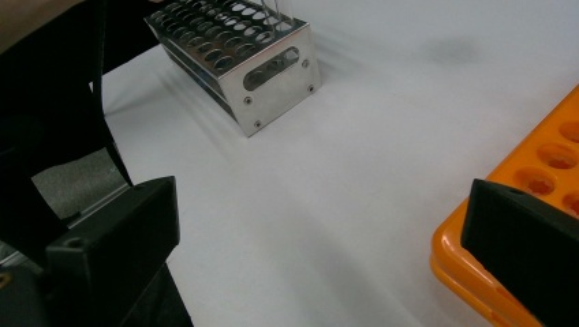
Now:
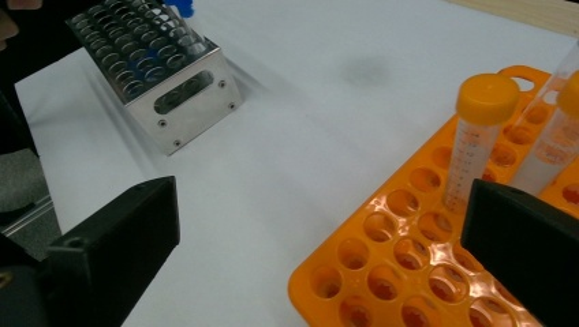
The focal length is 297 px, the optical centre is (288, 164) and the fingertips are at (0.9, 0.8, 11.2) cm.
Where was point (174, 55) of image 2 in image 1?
[261, 33]
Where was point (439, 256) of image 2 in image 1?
out of view
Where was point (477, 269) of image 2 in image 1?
out of view
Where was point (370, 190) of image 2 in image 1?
[490, 162]
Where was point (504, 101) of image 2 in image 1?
out of view
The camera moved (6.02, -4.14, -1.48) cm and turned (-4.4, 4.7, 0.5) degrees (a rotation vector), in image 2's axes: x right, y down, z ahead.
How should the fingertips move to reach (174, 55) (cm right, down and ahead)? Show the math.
Match in image 1: (261, 33)
Lens distortion: small
With the camera's turn undone = (261, 33) rotated by (4.4, -4.7, -0.5) degrees = (233, 3)
Disparity in x = 233 - 174 = 59 px
Pixels from centre = 233 - 288 = -55 px
Depth = (focal length * move right - pixels from centre * move ahead) / disparity = (297 * 6.02 - (-55) * (-1.48)) / 59 = (1787.94 - 81.4) / 59 = 1706.54 / 59 = 28.9 cm
Right of the camera ~ -11.3 cm
Down from the camera ~ -10.8 cm
Offset = (right, down, depth) - fingertips = (-11.3, -10.8, 28.9) - (0.9, 0.8, 11.2) = (-12.2, -11.6, 17.7) cm
Between the fingers? no
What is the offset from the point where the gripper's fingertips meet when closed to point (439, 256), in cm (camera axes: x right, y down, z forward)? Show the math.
Match in image 1: out of view, so can't triangulate
Depth ~ 16.1 cm
Right of the camera = (x - centre x) * depth / focal length = (439 - 288) * 16.1 / 297 = 8.2 cm
Down from the camera = (y - centre y) * depth / focal length = (256 - 164) * 16.1 / 297 = 5.0 cm
Offset = (right, down, depth) - fingertips = (8.2, 5.0, 16.1) - (0.9, 0.8, 11.2) = (7.3, 4.2, 4.9) cm
Between the fingers? no
